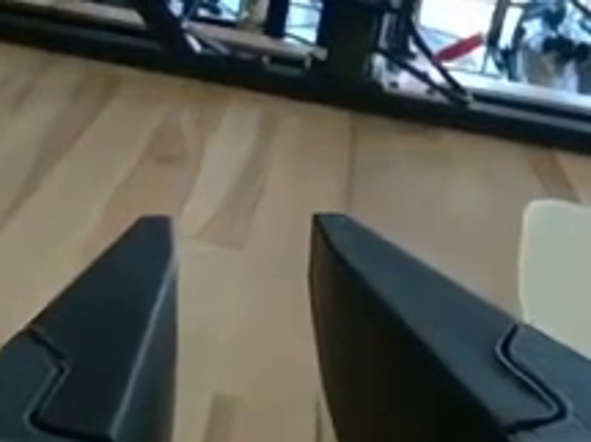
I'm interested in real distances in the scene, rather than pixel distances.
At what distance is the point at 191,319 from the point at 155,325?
0.356 meters

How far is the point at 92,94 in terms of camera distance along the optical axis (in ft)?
2.215

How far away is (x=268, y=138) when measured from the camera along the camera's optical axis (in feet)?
2.168

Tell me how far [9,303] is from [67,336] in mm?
357

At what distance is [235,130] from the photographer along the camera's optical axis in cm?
66.6

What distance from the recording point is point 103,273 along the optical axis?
87 millimetres

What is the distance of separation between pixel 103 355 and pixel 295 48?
2.448 feet

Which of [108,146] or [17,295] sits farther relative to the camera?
[108,146]

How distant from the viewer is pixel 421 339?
7.7cm

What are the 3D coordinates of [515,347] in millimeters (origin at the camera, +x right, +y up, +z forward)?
(17, -10, 76)

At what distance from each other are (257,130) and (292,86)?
3.66 inches

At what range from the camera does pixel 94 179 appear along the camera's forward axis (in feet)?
1.777

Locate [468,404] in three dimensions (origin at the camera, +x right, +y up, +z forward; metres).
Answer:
(0.012, -0.013, 0.069)

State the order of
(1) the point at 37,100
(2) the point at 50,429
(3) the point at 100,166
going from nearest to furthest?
1. (2) the point at 50,429
2. (3) the point at 100,166
3. (1) the point at 37,100

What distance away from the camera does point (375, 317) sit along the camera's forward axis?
0.087 metres

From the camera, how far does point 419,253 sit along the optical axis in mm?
543

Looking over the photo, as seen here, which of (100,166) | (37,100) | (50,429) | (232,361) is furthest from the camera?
(37,100)

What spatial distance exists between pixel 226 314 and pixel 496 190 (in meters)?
0.284

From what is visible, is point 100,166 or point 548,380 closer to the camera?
point 548,380

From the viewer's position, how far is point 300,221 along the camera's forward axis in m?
0.549

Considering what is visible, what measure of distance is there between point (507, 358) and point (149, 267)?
0.034m

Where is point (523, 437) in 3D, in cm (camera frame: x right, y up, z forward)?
(1.5, -1.4, 6.4)
